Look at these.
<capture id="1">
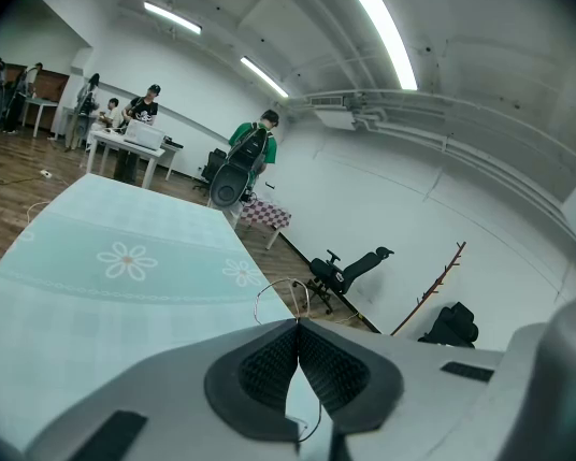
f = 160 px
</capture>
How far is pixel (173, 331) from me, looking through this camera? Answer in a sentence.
The distance between the camera and pixel (173, 331) comes out to 0.25 metres.
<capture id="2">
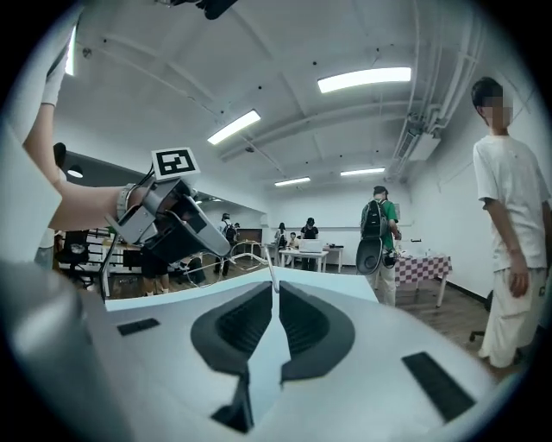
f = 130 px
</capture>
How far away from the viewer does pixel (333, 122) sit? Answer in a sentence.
The camera is separated from pixel (333, 122) by 2.23 metres.
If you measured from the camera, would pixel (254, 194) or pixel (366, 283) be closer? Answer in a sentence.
From the camera's viewpoint, the closer of pixel (254, 194) and pixel (366, 283) is pixel (366, 283).
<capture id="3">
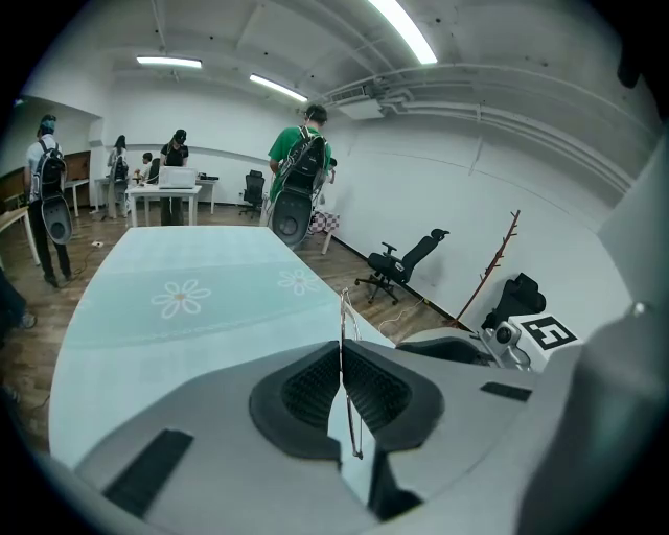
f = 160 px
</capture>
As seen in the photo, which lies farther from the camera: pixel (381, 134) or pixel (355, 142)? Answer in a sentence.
Measured from the camera, the farther of pixel (381, 134) and pixel (355, 142) is pixel (355, 142).
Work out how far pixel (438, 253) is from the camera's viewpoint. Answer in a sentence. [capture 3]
Pixel (438, 253) appears at a camera distance of 2.24 metres.
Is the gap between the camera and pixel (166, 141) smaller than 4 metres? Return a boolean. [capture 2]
true
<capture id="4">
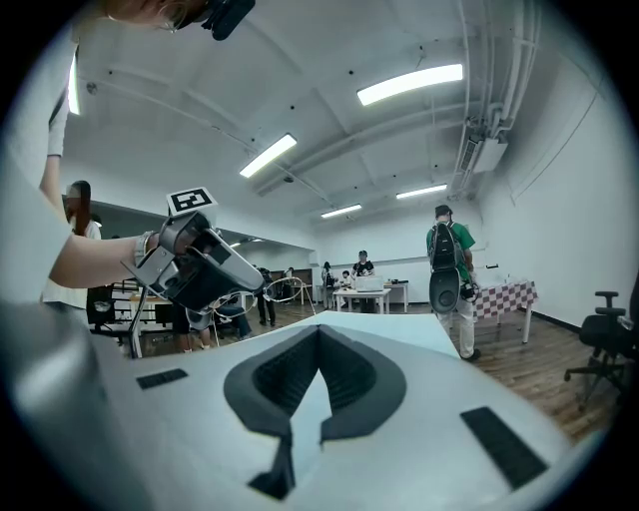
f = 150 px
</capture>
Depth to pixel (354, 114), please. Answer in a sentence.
Along the camera's viewing axis, pixel (354, 114) is 2.00 metres out.
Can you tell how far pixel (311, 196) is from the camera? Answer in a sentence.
Relative to the camera, pixel (311, 196) sits at a depth of 4.38 metres.
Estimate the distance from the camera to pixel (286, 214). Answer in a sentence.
Pixel (286, 214) sits 4.77 metres from the camera.
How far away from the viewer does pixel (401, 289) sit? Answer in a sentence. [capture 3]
Along the camera's viewing axis, pixel (401, 289) is 2.54 metres out.
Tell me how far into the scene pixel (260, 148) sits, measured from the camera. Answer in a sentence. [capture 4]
The distance between the camera and pixel (260, 148) comes out to 2.69 metres.
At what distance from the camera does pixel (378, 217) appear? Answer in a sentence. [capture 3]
Pixel (378, 217) has a depth from the camera of 2.90 metres.
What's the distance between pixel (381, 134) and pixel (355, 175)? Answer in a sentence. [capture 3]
From pixel (381, 134) to pixel (355, 175) it is 1.02 metres.
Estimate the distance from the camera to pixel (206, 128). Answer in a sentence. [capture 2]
Pixel (206, 128) sits 2.70 metres from the camera.
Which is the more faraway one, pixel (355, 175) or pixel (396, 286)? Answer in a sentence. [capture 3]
Of pixel (355, 175) and pixel (396, 286), the more remote from the camera is pixel (355, 175).
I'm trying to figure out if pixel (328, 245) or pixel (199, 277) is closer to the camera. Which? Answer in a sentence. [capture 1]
Between pixel (328, 245) and pixel (199, 277), the lens is nearest to pixel (199, 277).
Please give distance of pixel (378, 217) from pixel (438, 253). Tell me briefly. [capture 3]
Straight-line distance, pixel (378, 217) to pixel (438, 253): 1.26 metres.
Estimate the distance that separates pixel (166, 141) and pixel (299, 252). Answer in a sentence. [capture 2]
Pixel (299, 252) lies at a distance from pixel (166, 141) of about 3.89 metres.
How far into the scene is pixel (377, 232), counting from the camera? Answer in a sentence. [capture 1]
The distance between the camera and pixel (377, 232) comes out to 2.47 metres.
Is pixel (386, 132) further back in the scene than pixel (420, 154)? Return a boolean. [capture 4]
false
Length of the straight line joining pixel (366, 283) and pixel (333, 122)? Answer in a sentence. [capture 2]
The 3D distance between pixel (366, 283) and pixel (333, 122) comes to 2.97 metres.
